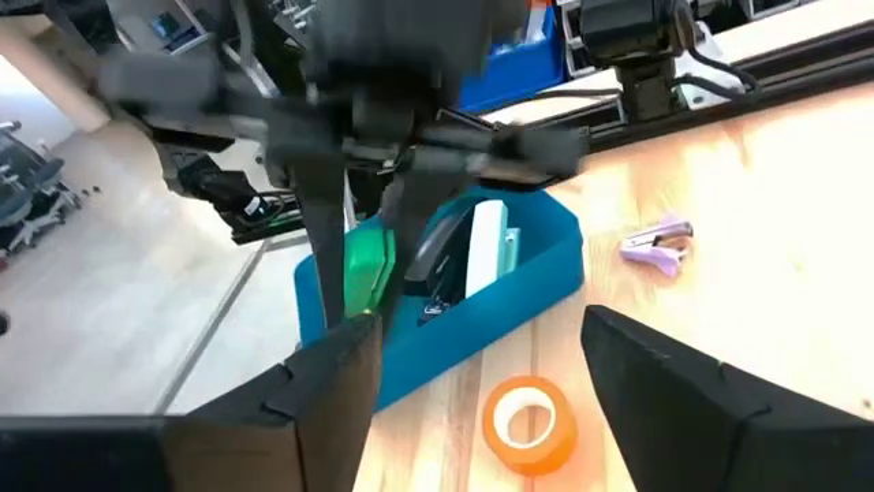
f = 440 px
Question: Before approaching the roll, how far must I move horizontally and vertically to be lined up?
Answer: 0.05 m right, 0.17 m down

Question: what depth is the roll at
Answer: About 0.28 m

